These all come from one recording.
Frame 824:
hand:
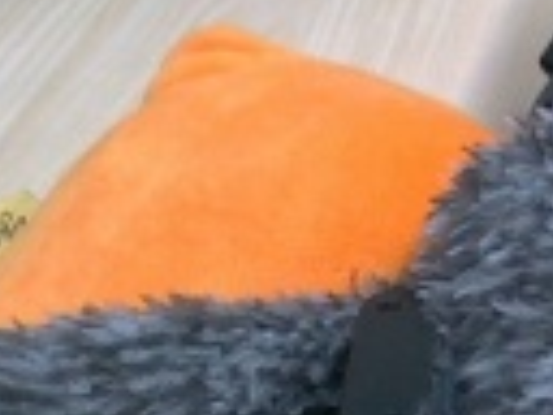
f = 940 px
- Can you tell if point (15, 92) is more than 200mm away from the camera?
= Yes
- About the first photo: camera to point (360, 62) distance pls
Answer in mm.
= 281
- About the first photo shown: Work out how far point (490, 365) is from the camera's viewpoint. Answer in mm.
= 89
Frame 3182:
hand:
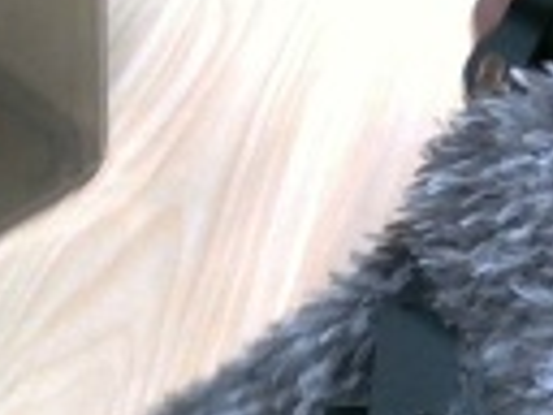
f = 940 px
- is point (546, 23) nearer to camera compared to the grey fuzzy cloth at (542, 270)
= No
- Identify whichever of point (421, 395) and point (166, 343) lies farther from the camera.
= point (166, 343)
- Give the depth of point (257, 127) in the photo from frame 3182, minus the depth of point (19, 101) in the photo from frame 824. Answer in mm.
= 101
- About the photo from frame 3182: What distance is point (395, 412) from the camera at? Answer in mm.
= 81
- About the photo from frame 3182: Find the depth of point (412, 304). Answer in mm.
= 109
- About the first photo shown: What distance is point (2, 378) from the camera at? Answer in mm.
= 109
